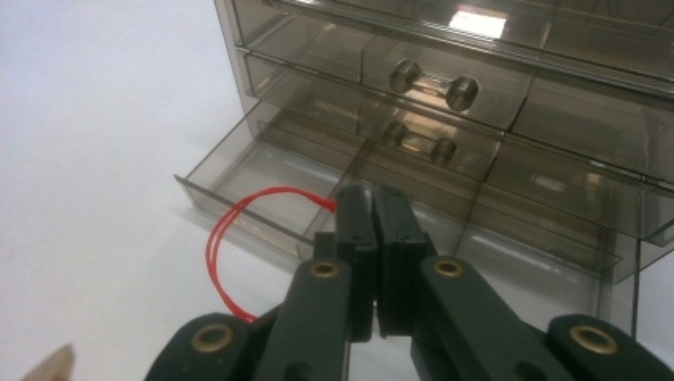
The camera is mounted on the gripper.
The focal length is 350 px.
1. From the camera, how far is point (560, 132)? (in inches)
5.4
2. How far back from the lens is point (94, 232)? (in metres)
0.201
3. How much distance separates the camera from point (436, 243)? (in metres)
0.195
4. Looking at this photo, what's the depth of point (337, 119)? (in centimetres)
19.1
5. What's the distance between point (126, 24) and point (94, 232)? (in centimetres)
24.7
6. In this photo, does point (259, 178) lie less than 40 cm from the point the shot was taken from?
yes
